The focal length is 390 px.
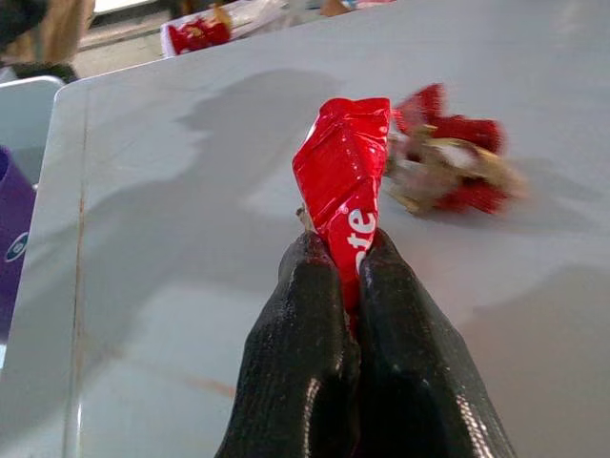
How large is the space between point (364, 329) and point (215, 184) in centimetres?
18.2

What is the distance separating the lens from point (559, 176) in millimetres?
187

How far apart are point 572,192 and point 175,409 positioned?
0.19 meters

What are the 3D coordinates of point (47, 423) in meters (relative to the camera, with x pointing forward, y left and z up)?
(0.143, 0.095, -0.073)

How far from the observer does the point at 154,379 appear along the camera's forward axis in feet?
0.48

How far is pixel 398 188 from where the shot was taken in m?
0.18

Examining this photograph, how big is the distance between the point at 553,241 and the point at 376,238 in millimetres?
115

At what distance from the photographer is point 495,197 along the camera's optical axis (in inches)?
6.28

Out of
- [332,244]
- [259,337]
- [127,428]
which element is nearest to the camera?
[259,337]

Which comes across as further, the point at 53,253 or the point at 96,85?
the point at 96,85

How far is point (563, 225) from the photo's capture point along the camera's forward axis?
165mm

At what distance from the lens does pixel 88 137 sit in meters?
0.30

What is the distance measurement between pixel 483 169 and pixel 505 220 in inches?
1.12

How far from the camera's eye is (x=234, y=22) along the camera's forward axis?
3.967ft

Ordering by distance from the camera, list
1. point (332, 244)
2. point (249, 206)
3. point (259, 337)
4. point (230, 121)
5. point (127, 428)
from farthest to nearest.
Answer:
point (230, 121) → point (249, 206) → point (127, 428) → point (332, 244) → point (259, 337)

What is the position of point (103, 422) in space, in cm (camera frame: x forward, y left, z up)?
(13.9, 7.3, -7.1)

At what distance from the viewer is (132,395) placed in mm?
144

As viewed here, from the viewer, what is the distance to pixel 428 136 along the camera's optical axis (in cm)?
16.6

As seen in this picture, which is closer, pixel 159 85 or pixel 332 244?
pixel 332 244

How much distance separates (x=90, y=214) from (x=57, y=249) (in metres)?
0.03

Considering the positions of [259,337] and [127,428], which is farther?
[127,428]

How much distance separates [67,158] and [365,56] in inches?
9.77

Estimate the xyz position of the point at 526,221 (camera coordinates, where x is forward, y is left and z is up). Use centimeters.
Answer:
(16.9, -9.7, 0.2)
